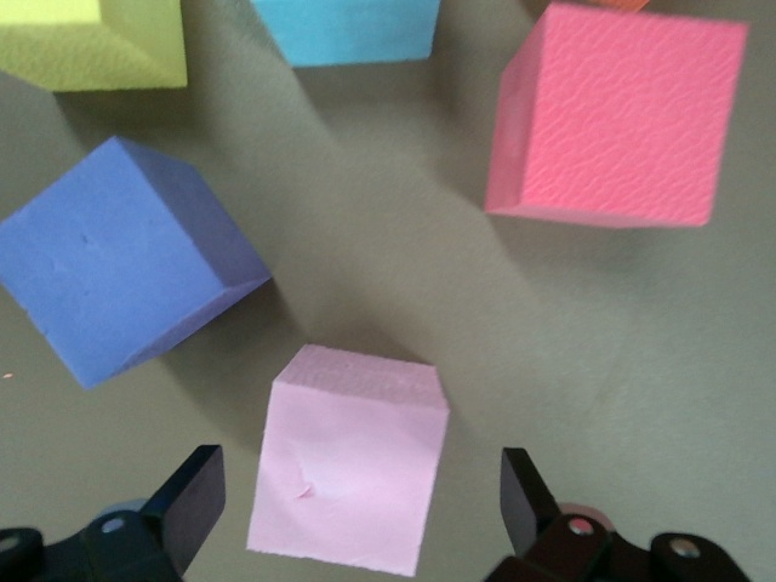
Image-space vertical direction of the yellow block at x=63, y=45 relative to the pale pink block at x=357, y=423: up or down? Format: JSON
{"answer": "up"}
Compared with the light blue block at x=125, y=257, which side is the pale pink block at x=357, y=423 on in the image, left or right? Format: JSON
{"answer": "right"}
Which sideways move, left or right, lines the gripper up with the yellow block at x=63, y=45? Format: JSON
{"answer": "left"}
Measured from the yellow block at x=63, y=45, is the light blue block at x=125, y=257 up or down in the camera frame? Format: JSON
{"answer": "down"}
